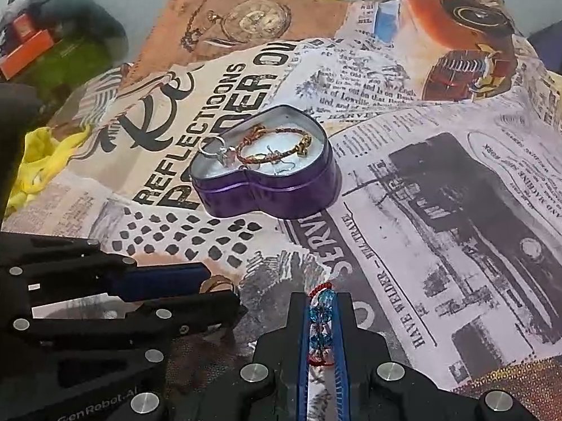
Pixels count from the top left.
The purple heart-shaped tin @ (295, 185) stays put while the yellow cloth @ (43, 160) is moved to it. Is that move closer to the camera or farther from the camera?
closer
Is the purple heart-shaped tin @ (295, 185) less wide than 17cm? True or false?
true
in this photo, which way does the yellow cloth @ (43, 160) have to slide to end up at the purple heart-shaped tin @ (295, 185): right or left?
right
